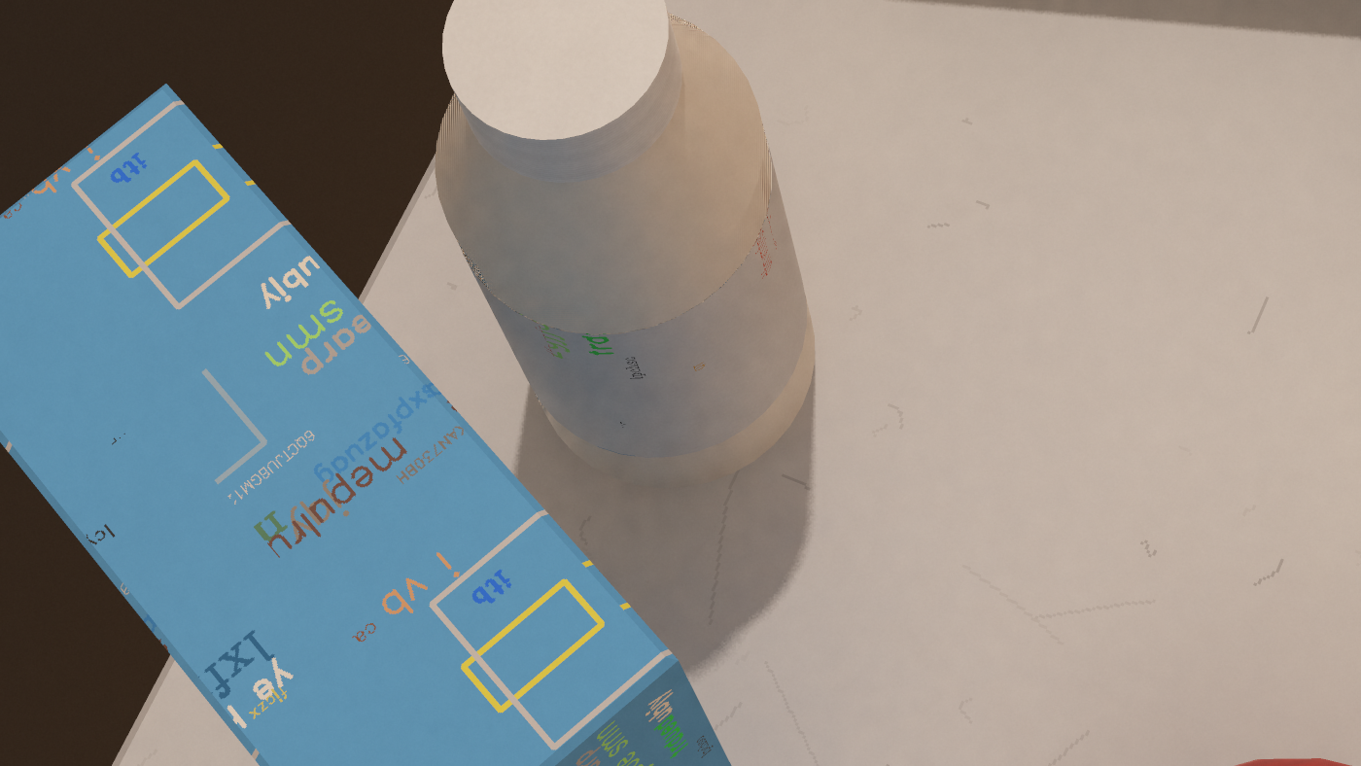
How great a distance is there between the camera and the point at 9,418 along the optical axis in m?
0.296

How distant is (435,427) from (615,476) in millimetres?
188

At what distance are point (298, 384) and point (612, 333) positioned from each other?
0.125 m

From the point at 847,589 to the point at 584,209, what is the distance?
101mm

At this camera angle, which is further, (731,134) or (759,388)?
(759,388)

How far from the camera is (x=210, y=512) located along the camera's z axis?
0.290 meters

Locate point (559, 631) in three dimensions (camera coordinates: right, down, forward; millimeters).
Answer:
(-12, 24, 280)

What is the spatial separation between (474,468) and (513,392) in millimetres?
199

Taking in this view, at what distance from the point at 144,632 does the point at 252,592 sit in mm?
668

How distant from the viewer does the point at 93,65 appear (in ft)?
2.549

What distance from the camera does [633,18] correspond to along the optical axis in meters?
0.380

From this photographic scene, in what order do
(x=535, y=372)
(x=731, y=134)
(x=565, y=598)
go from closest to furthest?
(x=565, y=598), (x=731, y=134), (x=535, y=372)

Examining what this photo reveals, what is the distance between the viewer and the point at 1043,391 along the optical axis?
1.554 ft

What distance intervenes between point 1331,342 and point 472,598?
22.7 centimetres

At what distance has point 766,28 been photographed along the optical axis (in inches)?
19.86

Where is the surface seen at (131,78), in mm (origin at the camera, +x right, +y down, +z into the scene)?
(-150, -83, 799)

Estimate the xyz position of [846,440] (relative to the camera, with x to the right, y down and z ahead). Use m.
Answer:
(0.027, 0.009, 0.475)

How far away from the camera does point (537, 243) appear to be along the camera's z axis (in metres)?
0.399

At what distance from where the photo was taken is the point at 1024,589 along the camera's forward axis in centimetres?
46.2

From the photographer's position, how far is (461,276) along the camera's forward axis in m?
0.495

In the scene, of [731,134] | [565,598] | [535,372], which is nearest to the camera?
[565,598]

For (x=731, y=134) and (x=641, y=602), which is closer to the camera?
(x=731, y=134)
